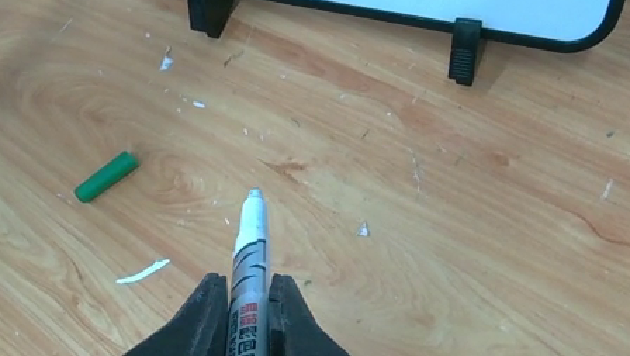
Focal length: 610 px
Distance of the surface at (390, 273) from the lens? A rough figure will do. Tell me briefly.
Roughly 303 mm from the viewpoint.
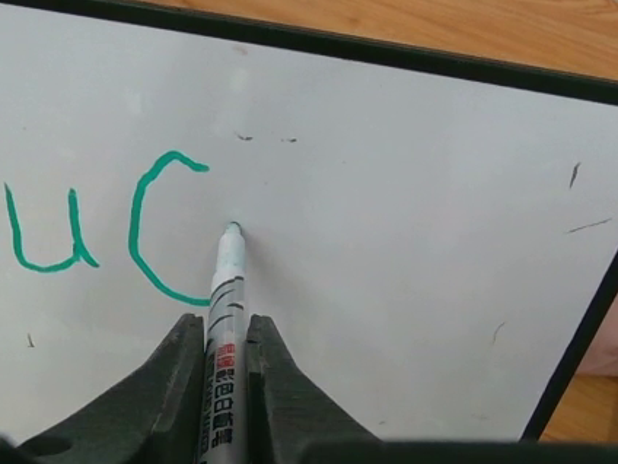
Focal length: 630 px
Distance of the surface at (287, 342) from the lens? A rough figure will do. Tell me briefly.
Roughly 217 mm from the viewpoint.
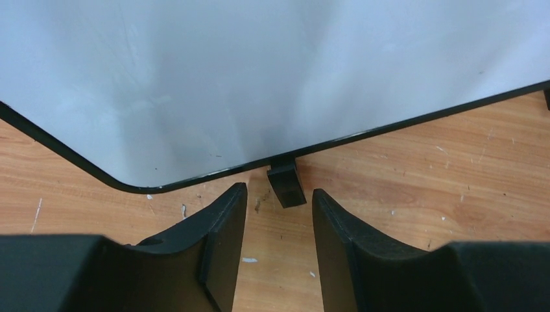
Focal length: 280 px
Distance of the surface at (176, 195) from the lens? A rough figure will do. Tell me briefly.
Roughly 165 mm from the viewpoint.
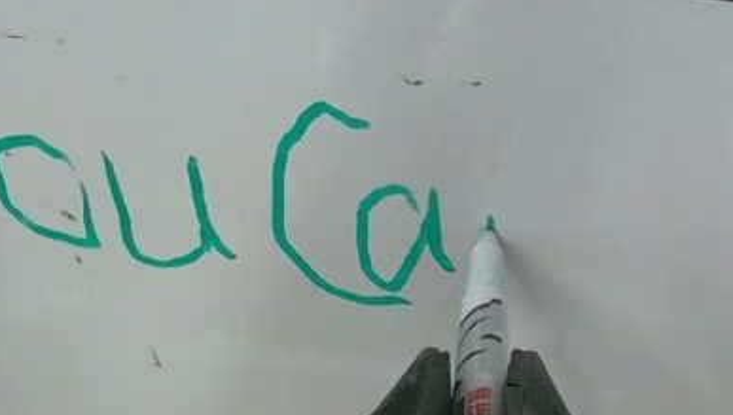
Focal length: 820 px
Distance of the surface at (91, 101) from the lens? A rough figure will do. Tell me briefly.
Roughly 203 mm from the viewpoint.
